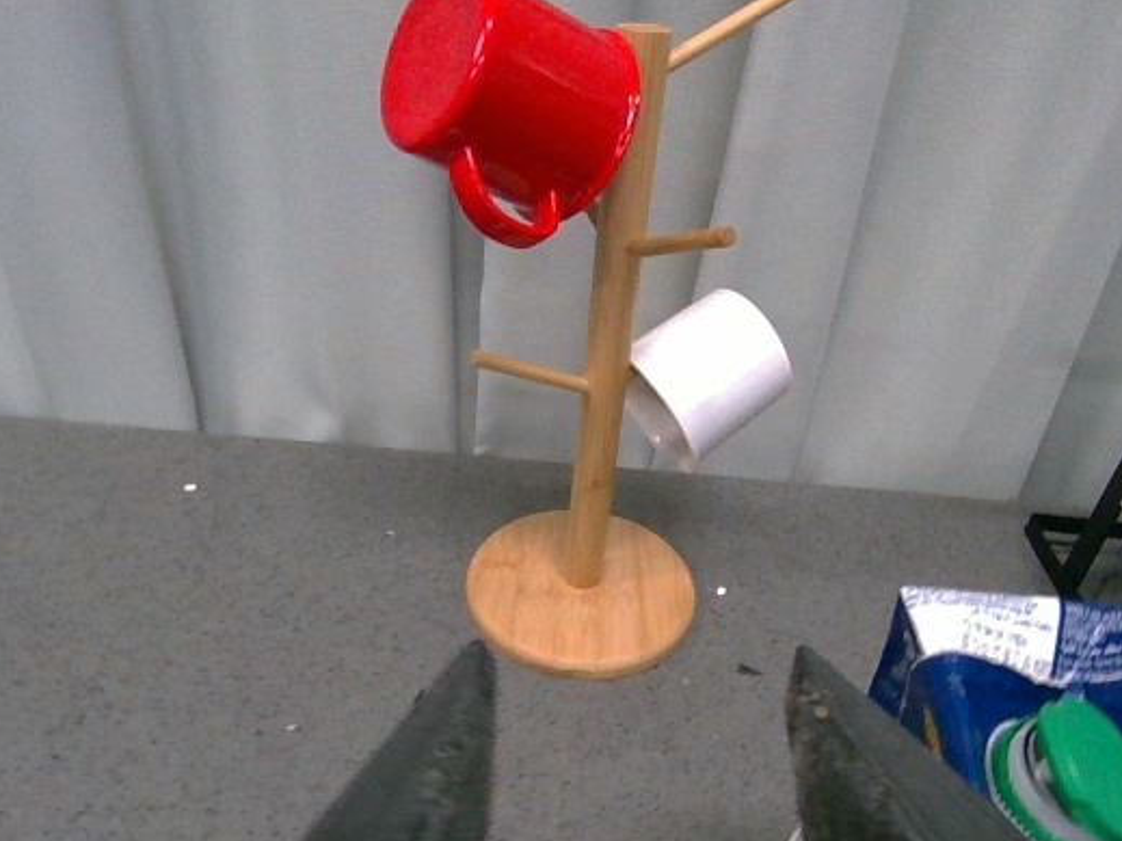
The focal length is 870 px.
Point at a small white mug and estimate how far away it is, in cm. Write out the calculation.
Position in the image: (714, 375)
Edge pixels: (664, 323), (742, 424)
Size in pixels = √((742 − 664)² + (424 − 323)²) = 128 px
Real size ≈ 6.1 cm
Depth = focal length × real size / size in pixels = 870 × 6.1 / 128 = 41.5 cm
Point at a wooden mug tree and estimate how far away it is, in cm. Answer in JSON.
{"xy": [597, 414], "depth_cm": 41.2}
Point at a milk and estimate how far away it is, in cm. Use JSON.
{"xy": [1073, 740], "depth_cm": 17.0}
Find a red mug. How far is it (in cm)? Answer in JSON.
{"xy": [513, 89], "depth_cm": 28.3}
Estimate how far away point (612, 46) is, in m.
0.308
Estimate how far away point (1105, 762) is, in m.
0.171
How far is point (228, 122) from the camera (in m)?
0.491
